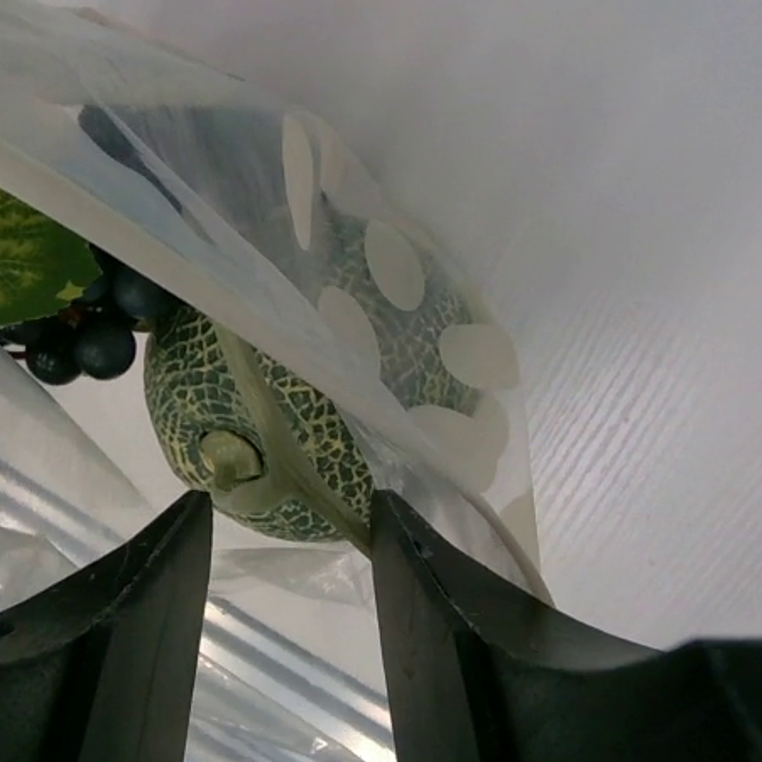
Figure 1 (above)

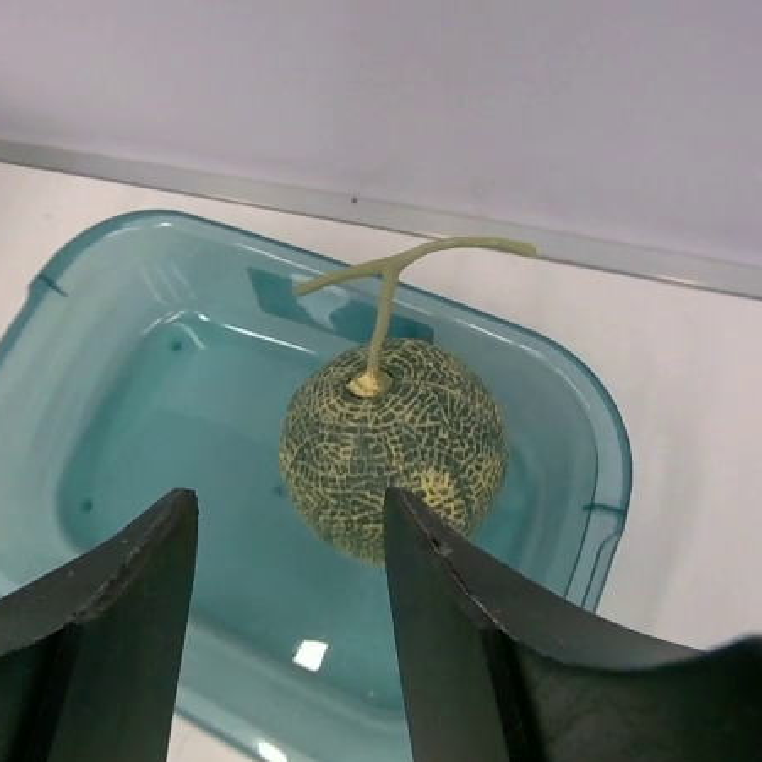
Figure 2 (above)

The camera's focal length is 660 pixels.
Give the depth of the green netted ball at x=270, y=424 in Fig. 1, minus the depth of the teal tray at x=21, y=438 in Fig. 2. -26.8 centimeters
